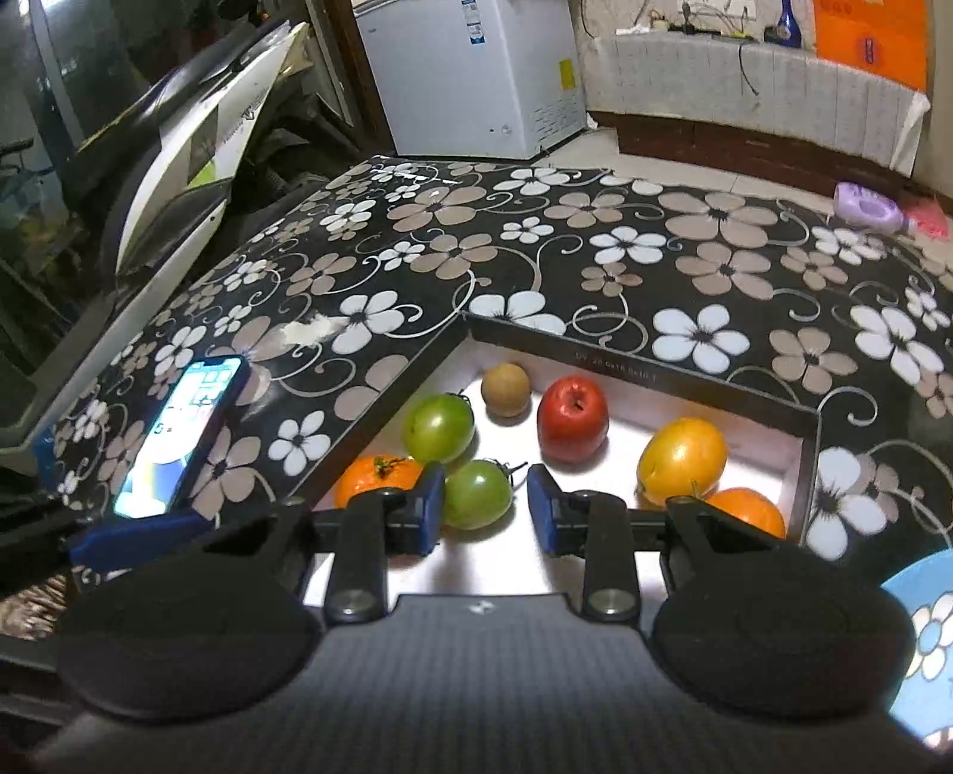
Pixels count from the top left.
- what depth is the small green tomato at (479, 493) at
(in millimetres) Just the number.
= 158
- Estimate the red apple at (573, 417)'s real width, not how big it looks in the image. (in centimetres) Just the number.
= 3.0
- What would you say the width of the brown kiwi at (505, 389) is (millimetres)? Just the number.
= 24
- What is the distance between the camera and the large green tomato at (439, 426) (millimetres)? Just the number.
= 192
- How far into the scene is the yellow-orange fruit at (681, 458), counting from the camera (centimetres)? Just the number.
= 15.0
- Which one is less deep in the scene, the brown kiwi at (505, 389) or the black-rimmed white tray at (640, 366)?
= black-rimmed white tray
